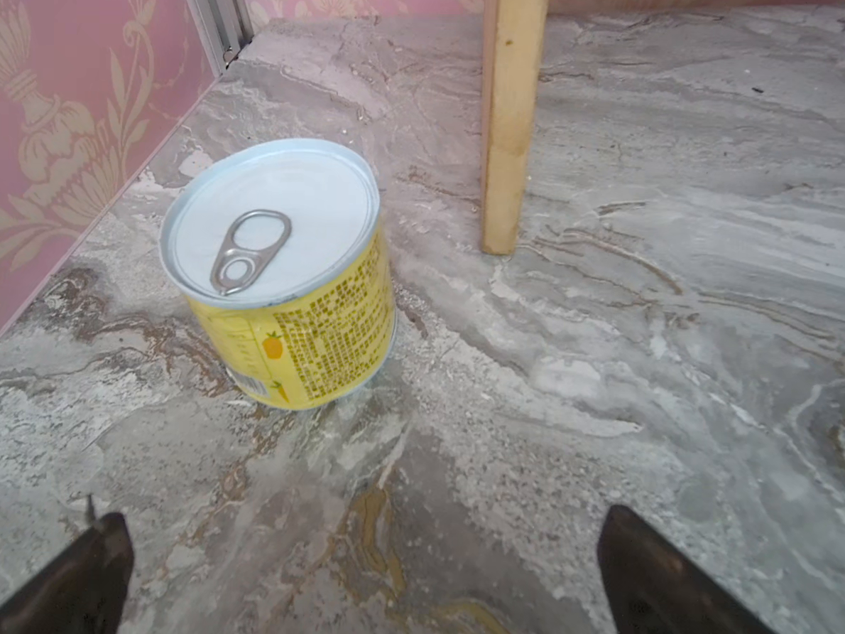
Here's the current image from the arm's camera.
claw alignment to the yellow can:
left by 1.0 inches, up by 0.8 inches
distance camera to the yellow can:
5.6 inches
